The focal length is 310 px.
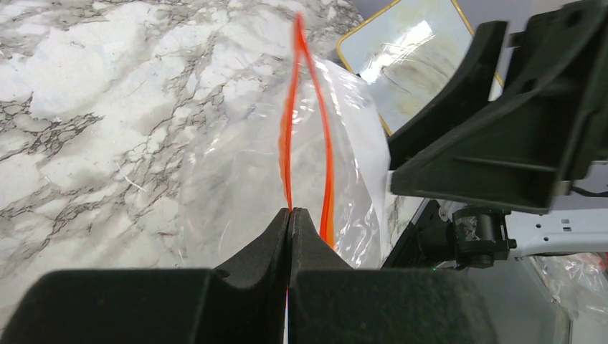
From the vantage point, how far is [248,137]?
16.22 inches

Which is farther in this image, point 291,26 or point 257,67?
point 291,26

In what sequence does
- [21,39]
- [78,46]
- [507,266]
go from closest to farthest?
[21,39] < [78,46] < [507,266]

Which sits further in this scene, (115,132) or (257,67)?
(257,67)

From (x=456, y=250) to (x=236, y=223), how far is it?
33.3 cm

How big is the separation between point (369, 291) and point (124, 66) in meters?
0.400

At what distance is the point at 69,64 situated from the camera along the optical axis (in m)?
0.313

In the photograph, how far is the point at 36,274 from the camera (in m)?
0.255

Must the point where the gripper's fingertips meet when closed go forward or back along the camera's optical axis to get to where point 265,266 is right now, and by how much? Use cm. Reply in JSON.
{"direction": "back", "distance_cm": 7.1}

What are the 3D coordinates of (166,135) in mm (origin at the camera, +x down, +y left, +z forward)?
(-45, 159, 350)

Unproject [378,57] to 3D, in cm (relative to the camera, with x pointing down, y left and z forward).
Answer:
(-20.4, -12.3, 53.5)

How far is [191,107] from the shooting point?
1.238 feet

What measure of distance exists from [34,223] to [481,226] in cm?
51.7

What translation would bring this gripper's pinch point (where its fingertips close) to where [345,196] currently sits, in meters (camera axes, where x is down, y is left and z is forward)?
(-0.007, -0.028, 0.019)

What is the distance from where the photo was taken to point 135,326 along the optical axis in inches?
1.19

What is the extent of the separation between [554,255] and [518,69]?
36.4 centimetres

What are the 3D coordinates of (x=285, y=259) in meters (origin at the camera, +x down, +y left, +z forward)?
(0.023, 0.006, 0.085)

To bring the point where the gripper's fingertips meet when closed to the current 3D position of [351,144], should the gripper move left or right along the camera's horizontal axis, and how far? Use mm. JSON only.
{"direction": "right", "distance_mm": 32}

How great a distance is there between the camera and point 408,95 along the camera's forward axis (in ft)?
1.782

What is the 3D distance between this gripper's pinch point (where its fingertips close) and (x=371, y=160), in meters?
0.062

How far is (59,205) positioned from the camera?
0.276 metres

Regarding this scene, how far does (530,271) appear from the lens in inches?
29.91

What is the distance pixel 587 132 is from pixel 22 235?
39.8 centimetres

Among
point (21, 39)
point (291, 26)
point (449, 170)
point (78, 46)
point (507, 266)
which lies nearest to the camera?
point (449, 170)

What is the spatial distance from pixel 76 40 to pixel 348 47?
1.270 ft

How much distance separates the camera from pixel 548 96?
0.149 meters

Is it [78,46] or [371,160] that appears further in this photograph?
[78,46]
